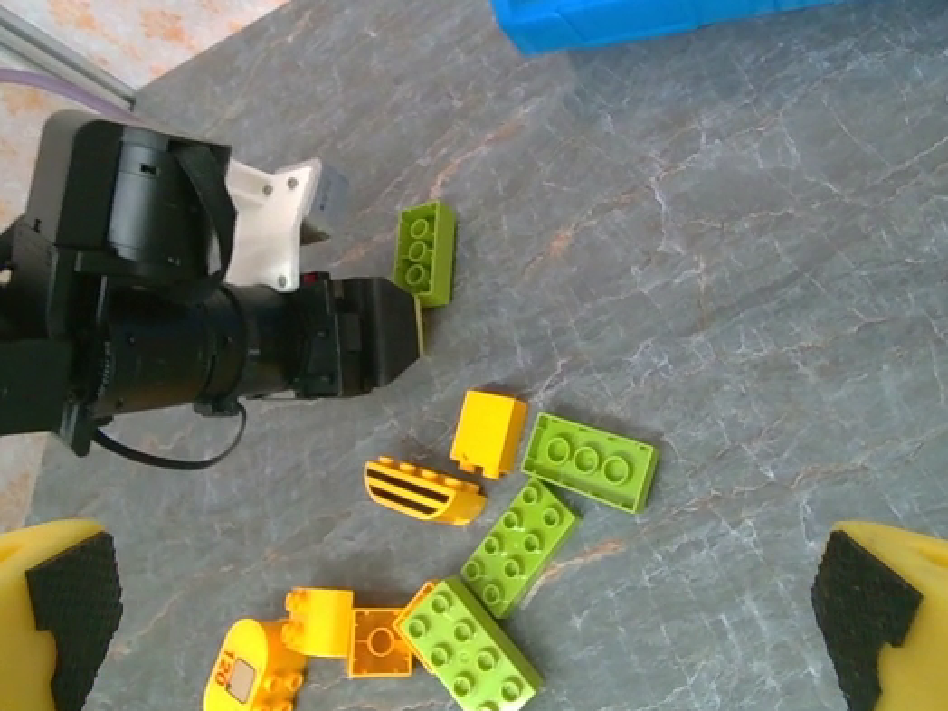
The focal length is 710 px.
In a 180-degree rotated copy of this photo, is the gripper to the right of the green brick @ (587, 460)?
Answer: yes
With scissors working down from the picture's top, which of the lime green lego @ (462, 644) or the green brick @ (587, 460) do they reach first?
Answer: the green brick
